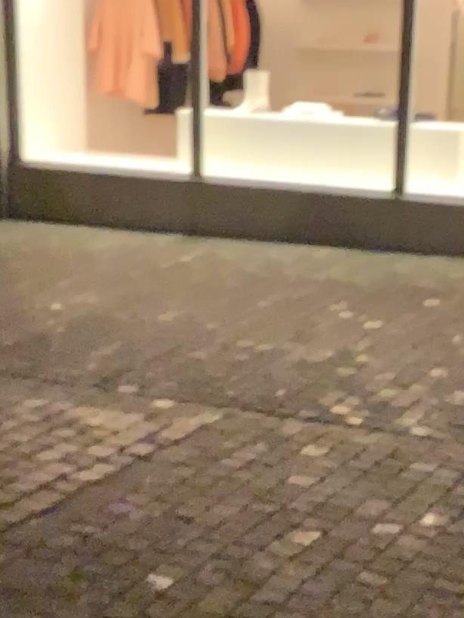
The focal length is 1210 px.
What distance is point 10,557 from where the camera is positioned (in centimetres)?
337

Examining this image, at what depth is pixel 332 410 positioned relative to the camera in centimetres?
474

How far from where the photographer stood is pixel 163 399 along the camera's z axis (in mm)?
4876

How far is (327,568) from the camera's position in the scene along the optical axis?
10.7 feet
